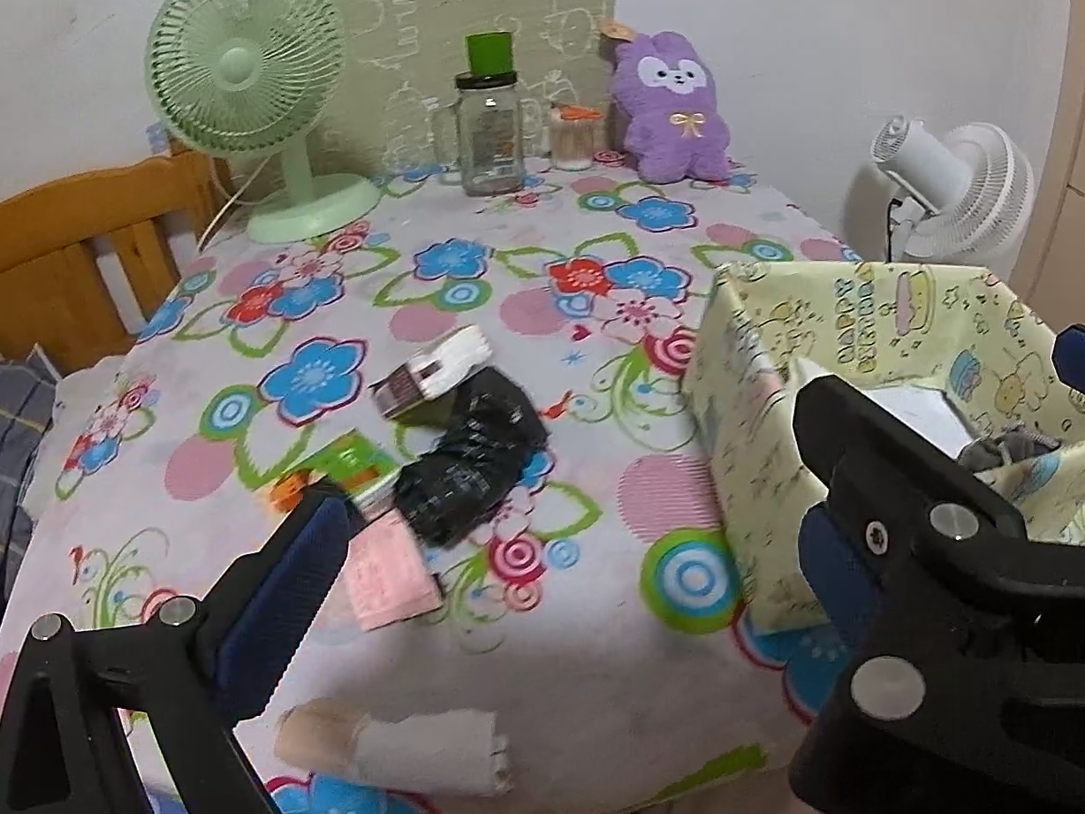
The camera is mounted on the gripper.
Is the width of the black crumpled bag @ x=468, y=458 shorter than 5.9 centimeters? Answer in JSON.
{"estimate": true}
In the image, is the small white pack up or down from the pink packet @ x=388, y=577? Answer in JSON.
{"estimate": "up"}
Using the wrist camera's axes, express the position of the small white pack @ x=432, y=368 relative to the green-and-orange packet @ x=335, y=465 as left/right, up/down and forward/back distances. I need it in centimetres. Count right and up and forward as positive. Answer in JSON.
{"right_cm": 4.6, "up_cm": 4.8, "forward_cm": 2.3}
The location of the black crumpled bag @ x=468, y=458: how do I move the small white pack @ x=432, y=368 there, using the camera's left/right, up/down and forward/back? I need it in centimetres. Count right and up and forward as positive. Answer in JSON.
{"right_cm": 2.1, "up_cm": -4.3, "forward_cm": -1.3}
